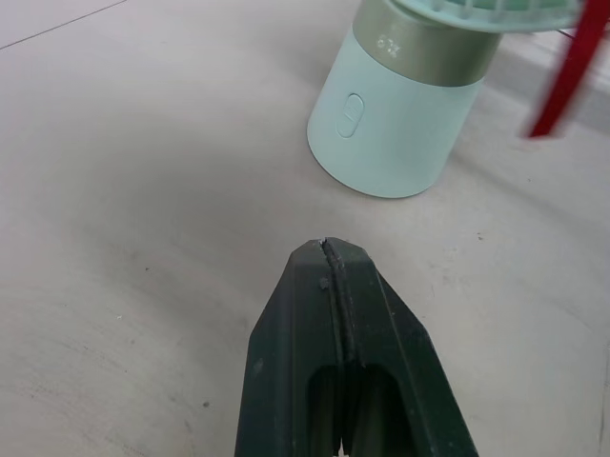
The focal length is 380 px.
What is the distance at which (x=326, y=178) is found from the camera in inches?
7.40

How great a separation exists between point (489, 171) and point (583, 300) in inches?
3.20

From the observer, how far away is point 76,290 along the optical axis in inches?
5.31

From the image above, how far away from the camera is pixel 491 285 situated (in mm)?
167

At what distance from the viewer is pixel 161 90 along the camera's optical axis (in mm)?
202

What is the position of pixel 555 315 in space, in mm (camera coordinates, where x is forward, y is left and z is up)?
(163, -110, -40)

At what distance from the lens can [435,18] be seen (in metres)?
0.114

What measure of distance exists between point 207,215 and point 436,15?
112mm

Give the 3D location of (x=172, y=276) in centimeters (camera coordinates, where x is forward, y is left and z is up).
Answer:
(14.3, 5.2, -1.9)

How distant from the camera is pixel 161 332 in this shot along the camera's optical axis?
13.1 cm

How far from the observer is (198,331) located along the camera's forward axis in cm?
13.3

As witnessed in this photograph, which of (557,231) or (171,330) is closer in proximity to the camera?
(171,330)

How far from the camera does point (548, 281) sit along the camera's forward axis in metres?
0.174

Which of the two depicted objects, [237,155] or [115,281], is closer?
[115,281]

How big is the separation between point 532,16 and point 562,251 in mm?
131

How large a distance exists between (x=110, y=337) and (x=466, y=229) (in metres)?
0.162

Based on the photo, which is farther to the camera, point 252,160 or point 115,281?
point 252,160

